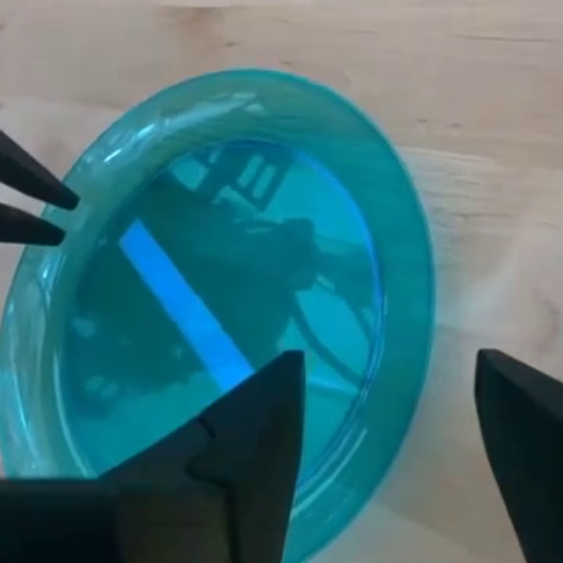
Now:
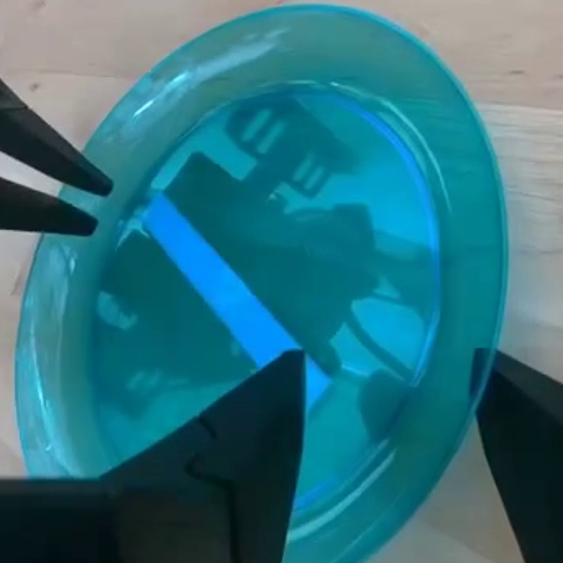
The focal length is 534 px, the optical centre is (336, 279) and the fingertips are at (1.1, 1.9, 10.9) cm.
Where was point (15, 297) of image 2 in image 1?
out of view
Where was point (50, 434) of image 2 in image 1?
[27, 435]
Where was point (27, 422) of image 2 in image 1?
[5, 424]
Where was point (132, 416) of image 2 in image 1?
[99, 418]
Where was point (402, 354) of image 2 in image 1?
[341, 354]
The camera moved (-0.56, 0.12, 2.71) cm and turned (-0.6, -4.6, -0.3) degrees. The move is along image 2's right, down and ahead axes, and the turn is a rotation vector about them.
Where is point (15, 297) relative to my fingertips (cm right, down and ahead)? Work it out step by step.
Match in image 1: out of view, so can't triangulate
Estimated depth: about 21.4 cm
Right of the camera = (x - centre x) * depth / focal length = (15 - 336) * 21.4 / 534 = -12.9 cm
Down from the camera = (y - centre y) * depth / focal length = (297 - 279) * 21.4 / 534 = 0.7 cm
Offset = (right, down, depth) - fingertips = (-12.9, 0.7, 21.4) - (1.1, 1.9, 10.9) = (-14.0, -1.2, 10.5) cm
Between the fingers? no
